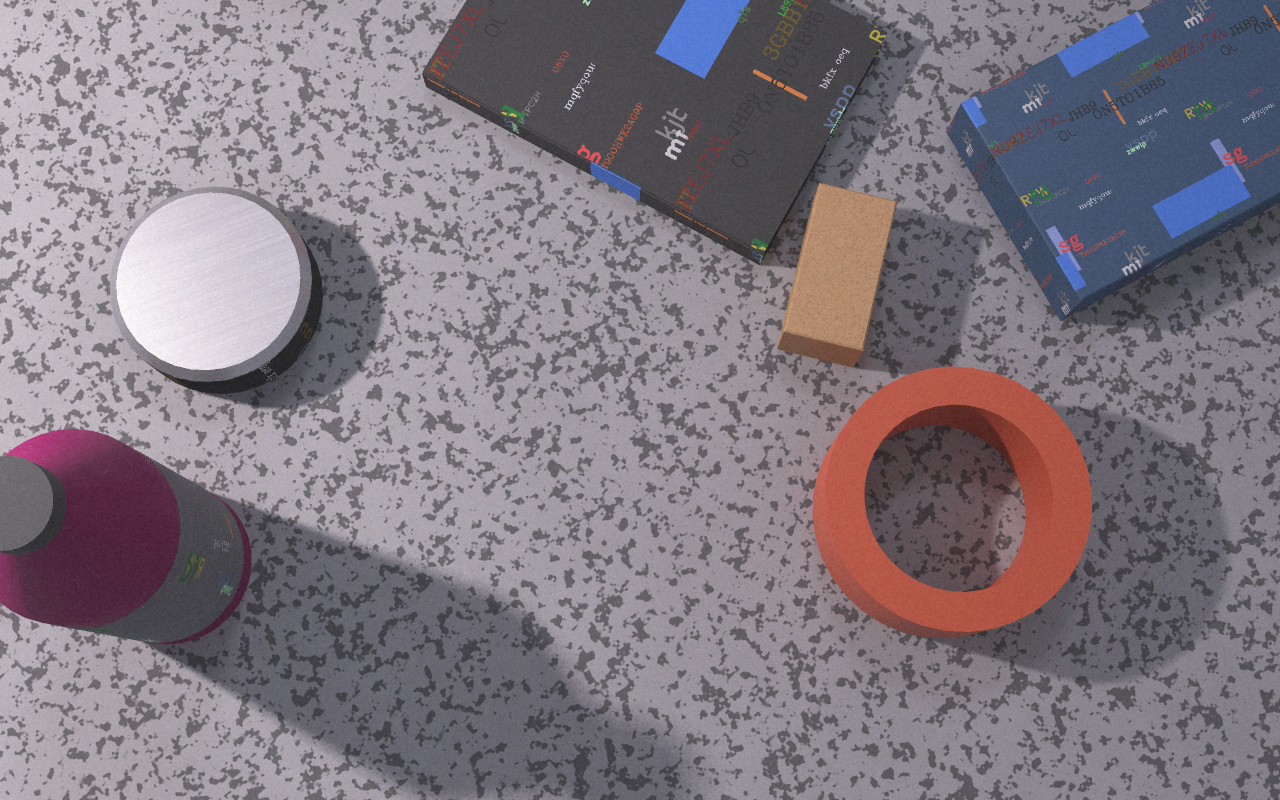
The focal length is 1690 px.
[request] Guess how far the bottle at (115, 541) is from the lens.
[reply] The bottle at (115, 541) sits about 22.3 in away.
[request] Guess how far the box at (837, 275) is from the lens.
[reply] The box at (837, 275) sits about 28.0 in away.
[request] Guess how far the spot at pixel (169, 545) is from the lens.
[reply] The spot at pixel (169, 545) sits about 23.4 in away.
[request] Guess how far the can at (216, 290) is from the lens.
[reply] The can at (216, 290) sits about 27.9 in away.
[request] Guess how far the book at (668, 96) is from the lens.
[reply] The book at (668, 96) sits about 29.3 in away.
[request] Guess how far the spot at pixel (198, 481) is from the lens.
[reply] The spot at pixel (198, 481) sits about 28.7 in away.
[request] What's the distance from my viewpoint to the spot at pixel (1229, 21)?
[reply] Maybe 28.8 in.
